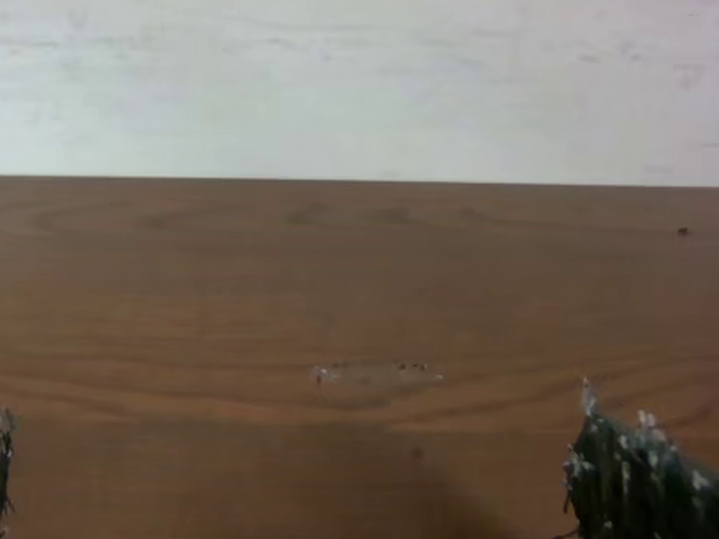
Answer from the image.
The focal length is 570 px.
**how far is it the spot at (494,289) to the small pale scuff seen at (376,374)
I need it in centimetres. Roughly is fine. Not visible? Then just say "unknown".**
14

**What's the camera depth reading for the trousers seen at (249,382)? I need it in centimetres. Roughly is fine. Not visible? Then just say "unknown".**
unknown

